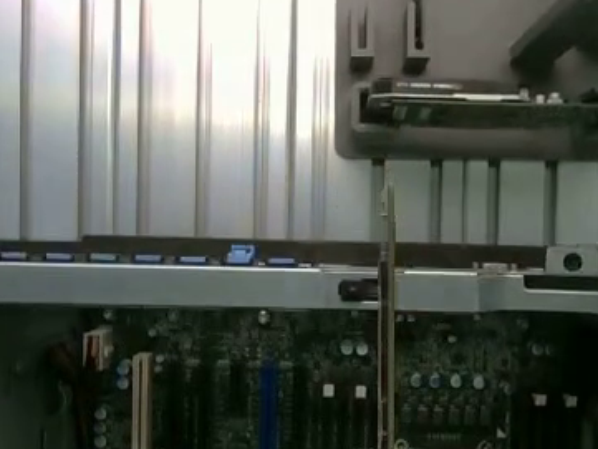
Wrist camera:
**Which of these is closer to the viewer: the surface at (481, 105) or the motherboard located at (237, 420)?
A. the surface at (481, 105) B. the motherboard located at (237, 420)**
A. the surface at (481, 105)

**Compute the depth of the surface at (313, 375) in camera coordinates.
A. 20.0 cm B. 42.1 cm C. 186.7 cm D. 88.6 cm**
B. 42.1 cm

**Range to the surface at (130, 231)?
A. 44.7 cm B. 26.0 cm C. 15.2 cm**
A. 44.7 cm

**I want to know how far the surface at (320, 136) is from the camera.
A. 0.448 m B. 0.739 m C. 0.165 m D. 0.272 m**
A. 0.448 m

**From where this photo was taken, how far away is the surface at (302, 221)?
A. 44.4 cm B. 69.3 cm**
A. 44.4 cm

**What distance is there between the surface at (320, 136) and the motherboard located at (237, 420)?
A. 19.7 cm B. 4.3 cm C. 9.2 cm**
A. 19.7 cm

